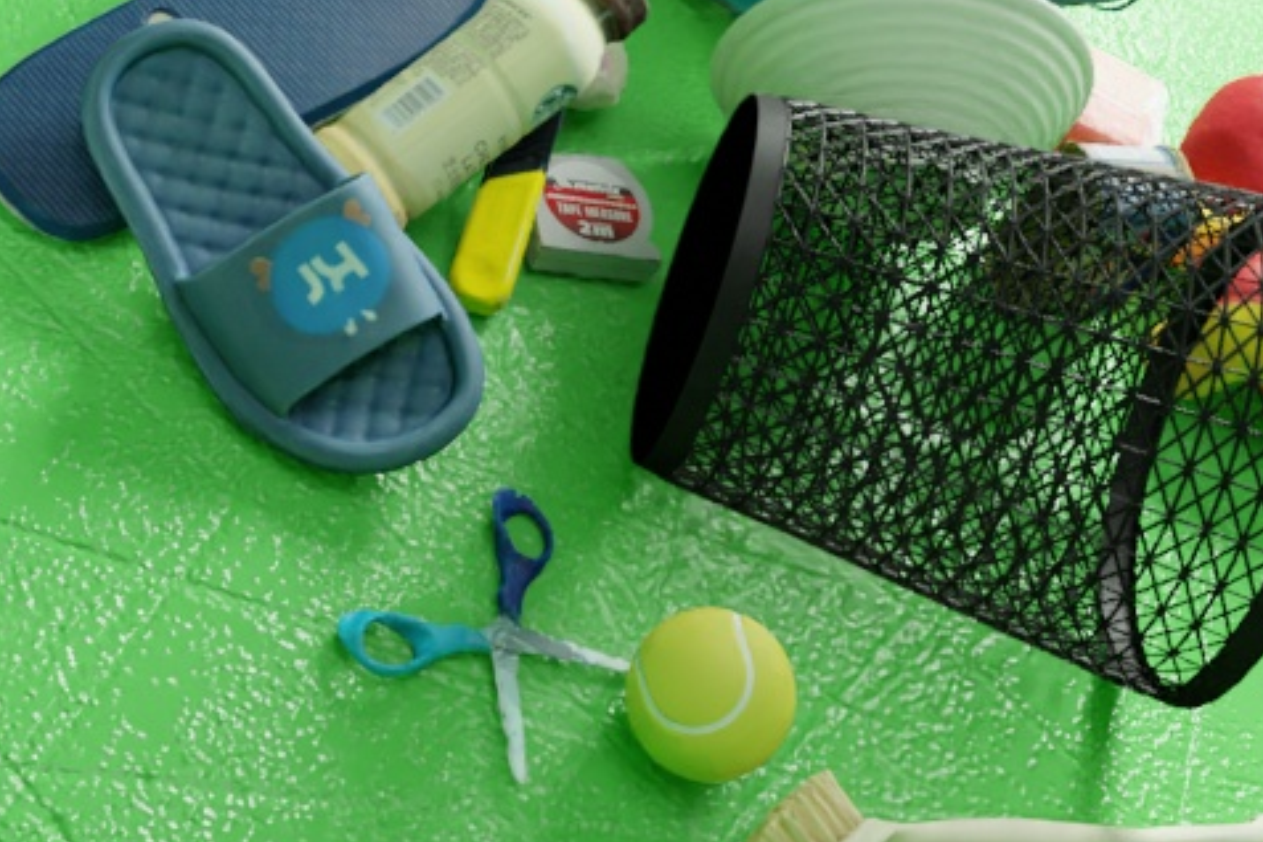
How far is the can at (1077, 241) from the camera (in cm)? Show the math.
Edges: (995, 303), (1177, 153)
Actual size across the view ≈ 11.4 cm
Apparent size = √((1177 - 995)² + (303 - 153)²) = 236 px
Focal length ≈ 2430 px
Distance = focal length · actual size / apparent size = 2430 · 11.4 / 236 = 117.4 cm
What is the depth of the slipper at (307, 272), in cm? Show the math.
Edges: (122, 38), (419, 461)
Actual size across the view ≈ 20.7 cm
Apparent size = √((419 - 122)² + (461 - 38)²) = 517 px
Distance = focal length · actual size / apparent size = 2430 · 20.7 / 517 = 97.3 cm
